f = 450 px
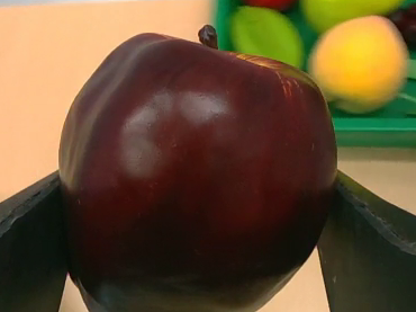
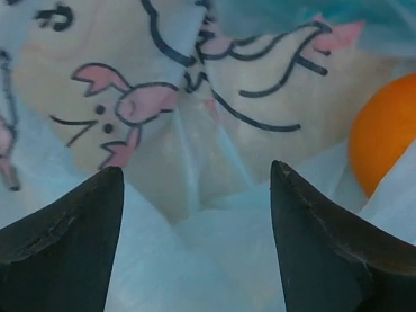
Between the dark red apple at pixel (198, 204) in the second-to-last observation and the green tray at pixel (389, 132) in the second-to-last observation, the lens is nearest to the dark red apple.
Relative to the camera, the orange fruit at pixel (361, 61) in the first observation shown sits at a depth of 34cm.
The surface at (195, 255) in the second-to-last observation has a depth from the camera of 10cm.
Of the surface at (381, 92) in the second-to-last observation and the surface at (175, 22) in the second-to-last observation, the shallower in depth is the surface at (381, 92) in the second-to-last observation.
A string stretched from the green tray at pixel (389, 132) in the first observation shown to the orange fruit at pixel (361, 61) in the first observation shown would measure 6cm.
